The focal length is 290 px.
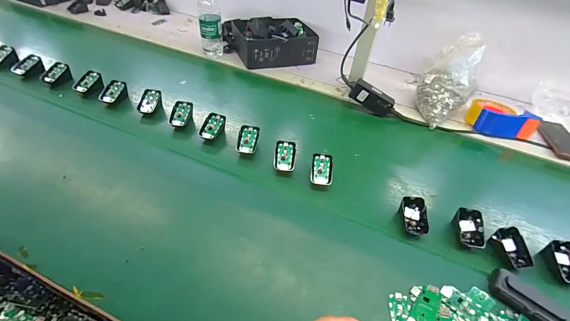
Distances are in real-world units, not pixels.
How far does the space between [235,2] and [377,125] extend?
72.7 cm

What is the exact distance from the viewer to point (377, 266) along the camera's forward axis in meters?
0.48

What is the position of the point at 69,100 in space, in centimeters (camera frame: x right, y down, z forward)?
(-55.9, -15.4, 75.4)

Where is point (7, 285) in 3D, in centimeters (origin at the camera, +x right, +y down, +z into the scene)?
(-49.3, 22.2, 51.7)

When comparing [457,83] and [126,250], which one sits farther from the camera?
[457,83]

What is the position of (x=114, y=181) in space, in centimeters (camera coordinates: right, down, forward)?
(-32.7, 4.1, 55.7)

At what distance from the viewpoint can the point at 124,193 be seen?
21.38 inches

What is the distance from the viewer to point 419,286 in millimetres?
461

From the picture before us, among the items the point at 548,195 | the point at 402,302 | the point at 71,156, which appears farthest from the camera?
the point at 548,195

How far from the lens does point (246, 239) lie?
49.8 cm

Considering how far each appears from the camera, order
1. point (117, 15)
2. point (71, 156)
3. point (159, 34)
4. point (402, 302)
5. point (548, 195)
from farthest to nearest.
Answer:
point (117, 15) → point (159, 34) → point (548, 195) → point (71, 156) → point (402, 302)

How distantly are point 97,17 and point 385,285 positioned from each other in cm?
138.3

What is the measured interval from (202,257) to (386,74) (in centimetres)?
78.0

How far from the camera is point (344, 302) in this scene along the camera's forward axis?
443mm

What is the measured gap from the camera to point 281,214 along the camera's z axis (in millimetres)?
540

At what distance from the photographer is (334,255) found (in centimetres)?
49.1

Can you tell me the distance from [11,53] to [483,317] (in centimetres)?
128.9

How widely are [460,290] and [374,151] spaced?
43.9cm

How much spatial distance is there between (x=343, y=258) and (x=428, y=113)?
502 mm

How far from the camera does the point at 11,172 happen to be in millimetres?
552

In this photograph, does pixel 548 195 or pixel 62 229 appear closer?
pixel 62 229

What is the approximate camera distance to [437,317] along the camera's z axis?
425mm
